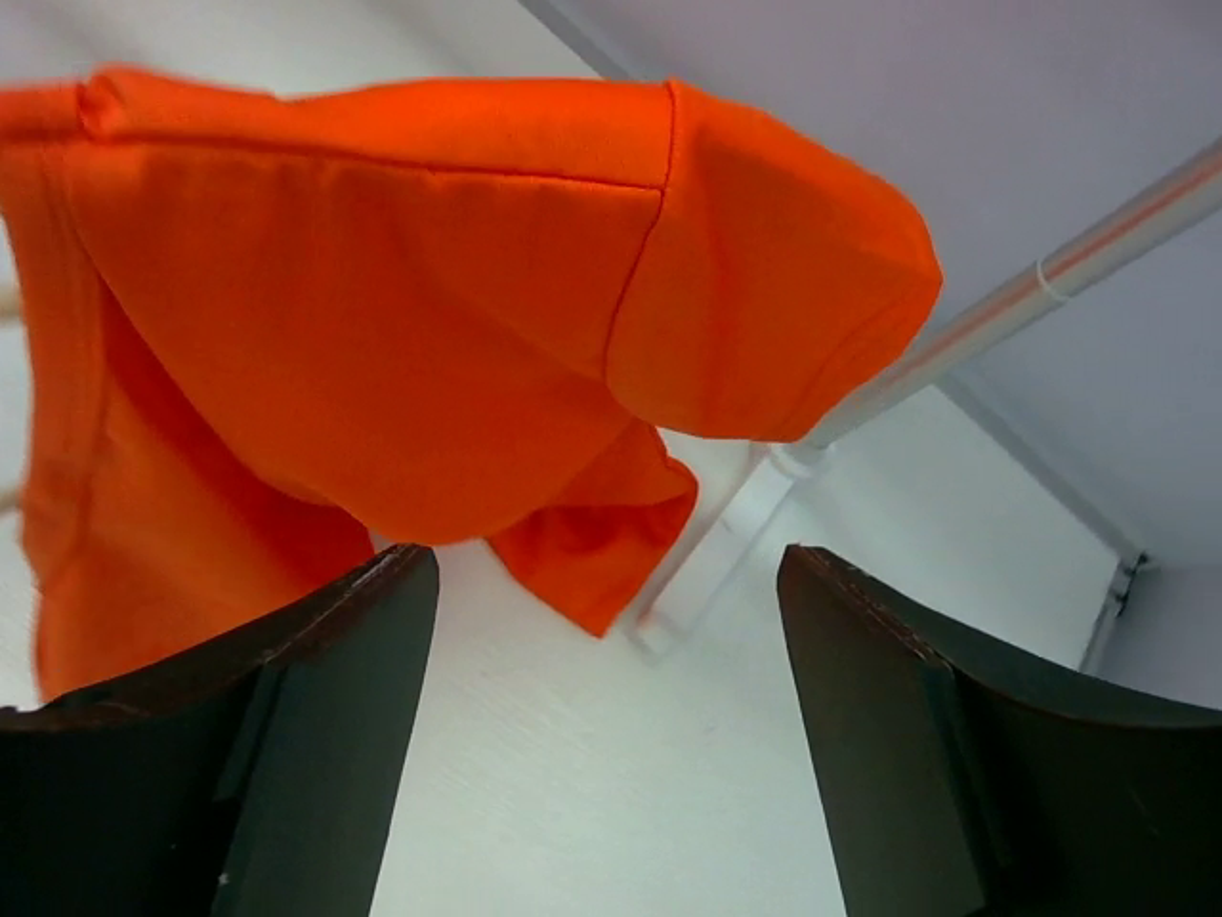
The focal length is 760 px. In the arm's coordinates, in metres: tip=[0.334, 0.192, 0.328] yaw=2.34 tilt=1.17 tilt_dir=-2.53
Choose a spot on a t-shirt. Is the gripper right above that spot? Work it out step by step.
T-shirt: at (382, 287)
Going straight down, the gripper lands at: (422, 638)
Error right in the image ≈ -0.046 m
Error up in the image ≈ 0.069 m
Image right, in the arm's axes = (cos(yaw), sin(yaw)) = (cos(2.34), sin(2.34)) = (-0.696, 0.718)
Image up, in the arm's axes = (-sin(yaw), cos(yaw)) = (-0.718, -0.696)
Move = error right × image right + error up × image up = -0.046 × (-0.696, 0.718) + 0.069 × (-0.718, -0.696) = (-0.018, -0.081) m
Target = tip + move = (0.334, 0.192) + (-0.018, -0.081) = (0.316, 0.111) m
Length of the move = √((-0.018)² + (-0.081)²) = 0.083 m
Lined up (within 0.02 m)? 0.083 ≥ 0.02, so no
